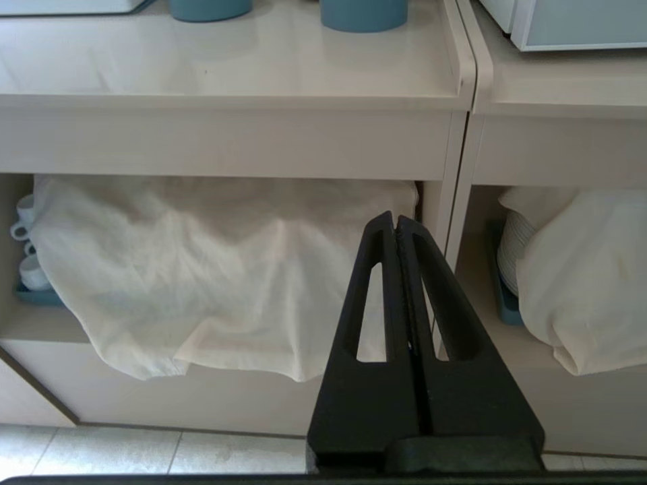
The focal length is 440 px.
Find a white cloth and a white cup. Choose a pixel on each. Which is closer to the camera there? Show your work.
White cloth: at (199, 265), depth ≈ 76.2 cm
White cup: at (34, 278), depth ≈ 84.6 cm
Compare the depths: 76.2 < 84.6
Closer to the camera: white cloth
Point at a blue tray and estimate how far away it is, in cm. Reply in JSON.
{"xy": [507, 300], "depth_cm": 82.3}
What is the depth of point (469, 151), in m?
0.47
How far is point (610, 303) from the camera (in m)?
0.73
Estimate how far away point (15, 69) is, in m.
0.50
